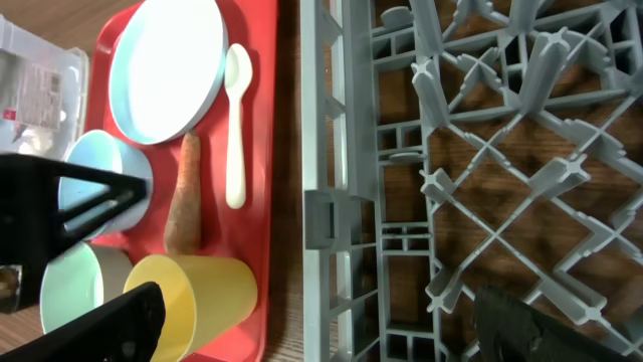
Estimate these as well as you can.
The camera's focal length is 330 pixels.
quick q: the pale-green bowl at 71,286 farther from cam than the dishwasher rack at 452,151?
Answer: yep
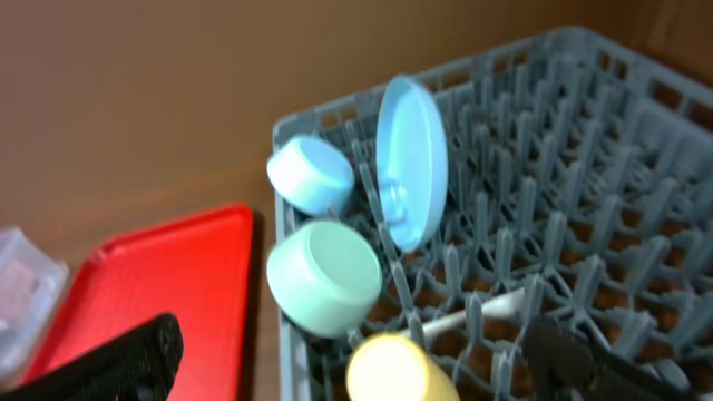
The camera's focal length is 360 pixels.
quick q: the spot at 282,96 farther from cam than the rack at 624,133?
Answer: yep
